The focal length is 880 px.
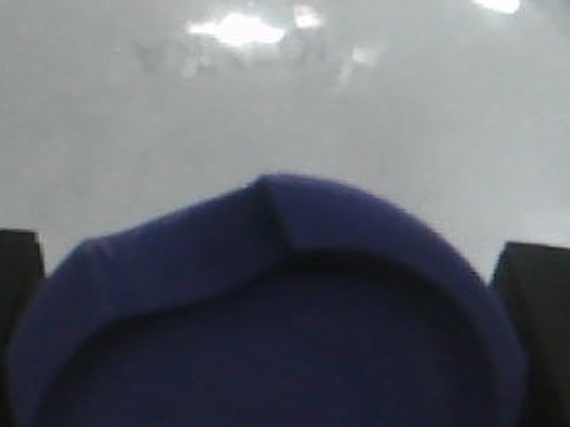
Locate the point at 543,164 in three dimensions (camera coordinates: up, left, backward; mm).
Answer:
(9, -46, -160)

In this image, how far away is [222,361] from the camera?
3.30 inches

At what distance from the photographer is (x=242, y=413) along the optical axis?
83 millimetres

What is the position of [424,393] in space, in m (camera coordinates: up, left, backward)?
(-0.016, -0.013, -0.085)

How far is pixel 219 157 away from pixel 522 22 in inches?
2.32

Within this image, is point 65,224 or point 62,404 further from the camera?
point 65,224

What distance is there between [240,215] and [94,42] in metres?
0.077

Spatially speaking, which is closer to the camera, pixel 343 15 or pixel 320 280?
pixel 320 280

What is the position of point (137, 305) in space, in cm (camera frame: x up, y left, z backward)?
(-0.8, 1.4, -8.4)

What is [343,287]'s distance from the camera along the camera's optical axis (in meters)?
0.085

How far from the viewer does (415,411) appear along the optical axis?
84 mm

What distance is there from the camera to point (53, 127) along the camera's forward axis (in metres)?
0.155

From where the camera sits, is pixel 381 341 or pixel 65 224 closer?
pixel 381 341

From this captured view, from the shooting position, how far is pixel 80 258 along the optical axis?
0.286 feet

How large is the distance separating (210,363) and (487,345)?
1.02 inches

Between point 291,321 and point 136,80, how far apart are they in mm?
82

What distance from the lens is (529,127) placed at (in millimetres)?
158

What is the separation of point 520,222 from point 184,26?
0.069m

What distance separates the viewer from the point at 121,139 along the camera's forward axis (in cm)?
15.6

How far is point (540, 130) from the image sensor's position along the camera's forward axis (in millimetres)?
158
